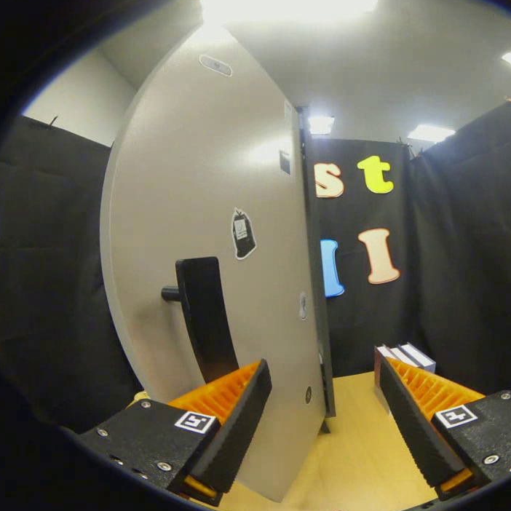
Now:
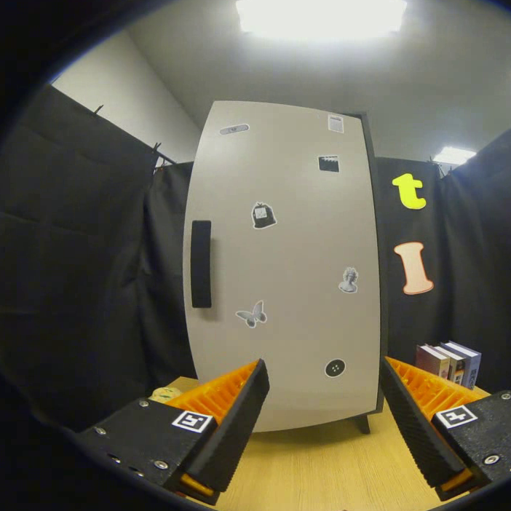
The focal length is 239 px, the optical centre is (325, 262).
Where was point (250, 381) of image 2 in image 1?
on the gripper
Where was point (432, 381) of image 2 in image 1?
on the gripper
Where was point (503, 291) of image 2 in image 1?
[476, 285]
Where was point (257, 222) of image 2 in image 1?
moved
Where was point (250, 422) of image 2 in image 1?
on the gripper
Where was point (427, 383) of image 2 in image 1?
on the gripper
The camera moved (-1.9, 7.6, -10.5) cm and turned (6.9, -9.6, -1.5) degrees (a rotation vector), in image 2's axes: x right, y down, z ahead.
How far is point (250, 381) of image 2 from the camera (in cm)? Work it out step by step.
Same point in image 1: it moves with the camera, so can't triangulate
Depth by eye ~ 11.6 cm
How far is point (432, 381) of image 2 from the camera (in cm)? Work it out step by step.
Same point in image 1: it moves with the camera, so can't triangulate
Depth by eye ~ 10.2 cm
